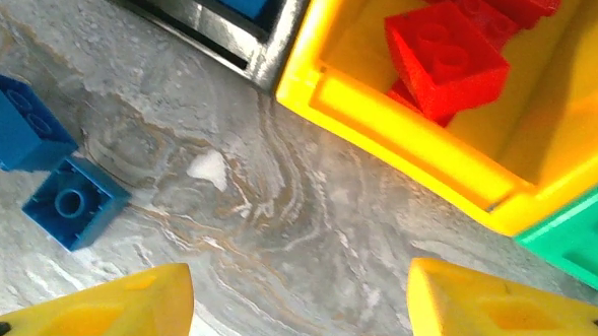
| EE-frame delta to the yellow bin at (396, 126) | 41 mm to the right, 3 mm up, 80 mm forward |
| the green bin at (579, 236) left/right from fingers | 109 mm to the right |
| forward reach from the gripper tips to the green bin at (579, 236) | 51 mm |
